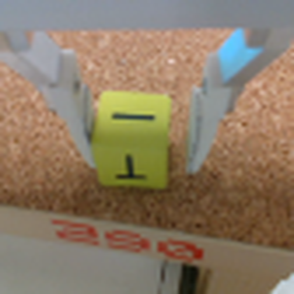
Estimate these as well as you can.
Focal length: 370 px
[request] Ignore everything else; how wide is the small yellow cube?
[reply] 3.2 centimetres.
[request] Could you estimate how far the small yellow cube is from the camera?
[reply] 16.2 centimetres.
